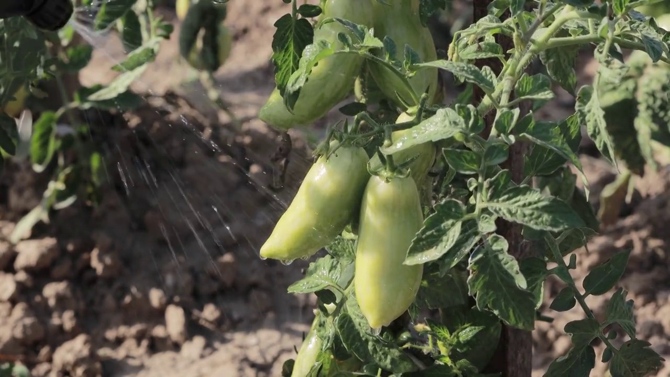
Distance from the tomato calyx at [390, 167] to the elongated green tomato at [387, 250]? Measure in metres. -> 0.053
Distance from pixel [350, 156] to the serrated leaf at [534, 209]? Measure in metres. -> 0.133
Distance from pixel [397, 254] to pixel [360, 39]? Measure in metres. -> 0.140
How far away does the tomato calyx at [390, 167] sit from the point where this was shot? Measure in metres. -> 0.785
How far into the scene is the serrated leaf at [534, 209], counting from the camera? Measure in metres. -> 0.735
